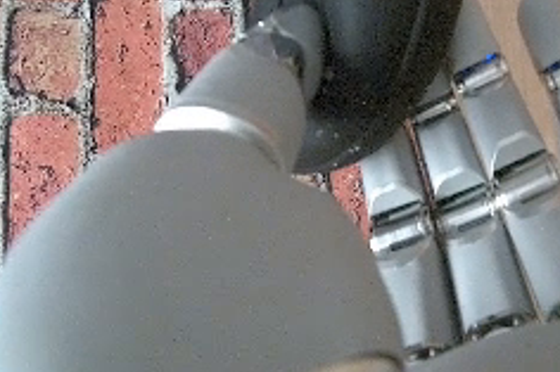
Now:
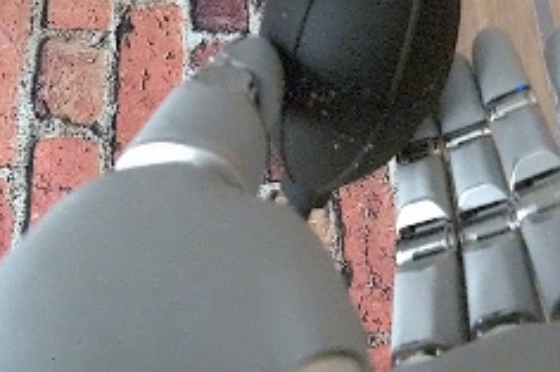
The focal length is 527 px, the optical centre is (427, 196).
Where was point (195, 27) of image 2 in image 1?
out of view
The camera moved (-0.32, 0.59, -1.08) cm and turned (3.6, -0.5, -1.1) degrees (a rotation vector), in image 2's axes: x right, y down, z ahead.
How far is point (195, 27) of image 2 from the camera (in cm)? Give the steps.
Same point in image 1: out of view, so can't triangulate
Depth ≈ 55.8 cm
